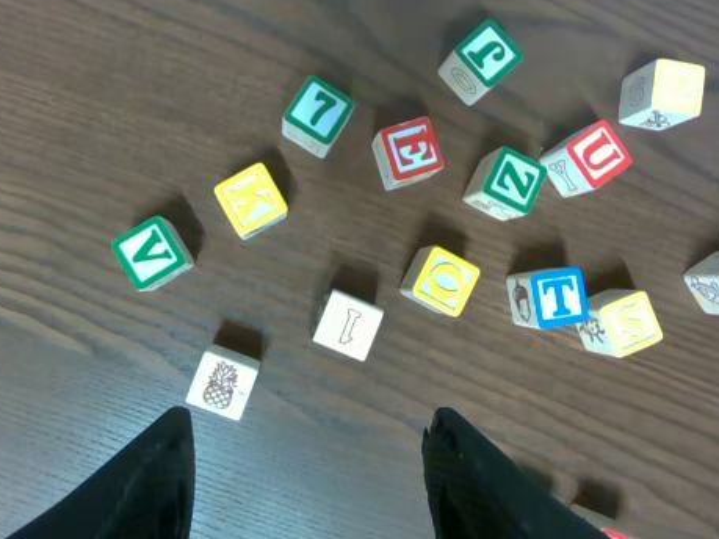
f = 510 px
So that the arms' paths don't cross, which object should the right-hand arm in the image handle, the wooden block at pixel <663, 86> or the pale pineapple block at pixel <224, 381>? the wooden block
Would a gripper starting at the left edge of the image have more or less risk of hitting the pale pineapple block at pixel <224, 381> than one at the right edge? more
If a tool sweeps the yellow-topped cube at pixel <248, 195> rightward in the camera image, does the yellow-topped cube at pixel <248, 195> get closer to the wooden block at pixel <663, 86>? yes
